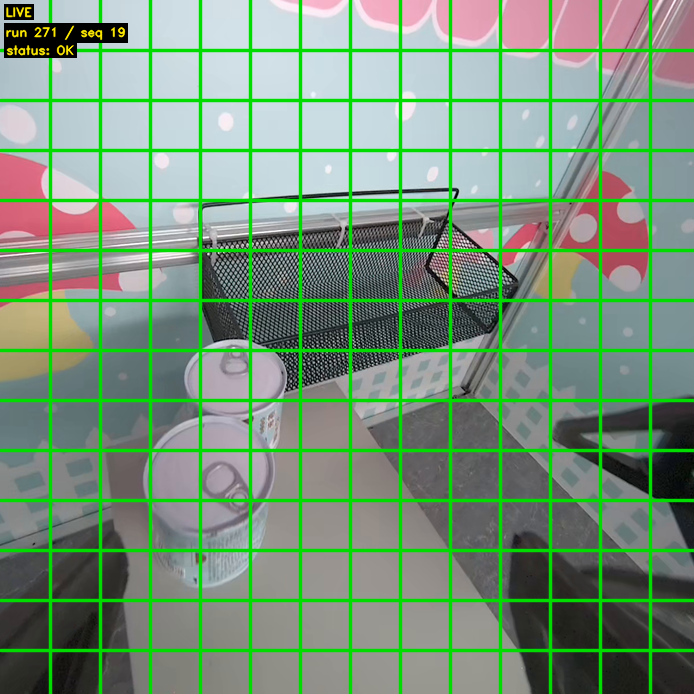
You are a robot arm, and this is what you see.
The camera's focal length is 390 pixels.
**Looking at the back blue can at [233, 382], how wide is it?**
Around 7.8 cm across.

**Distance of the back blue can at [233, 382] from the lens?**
It's about 28.6 cm away.

